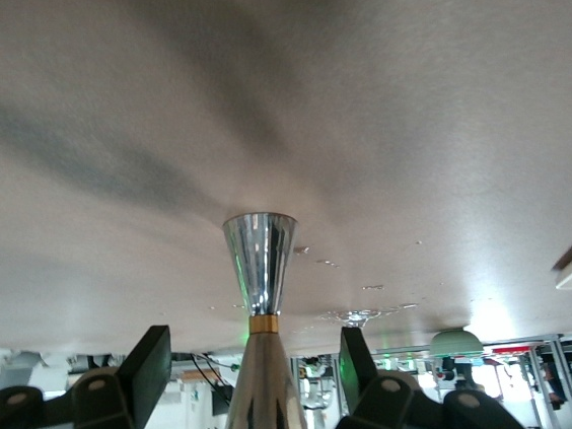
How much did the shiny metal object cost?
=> Can't tell from the photo.
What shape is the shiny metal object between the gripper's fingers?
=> It is shaped like an hourglass, with two cones joined at a narrow middle.
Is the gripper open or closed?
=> It is open.
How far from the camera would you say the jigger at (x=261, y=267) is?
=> 0.20 metres
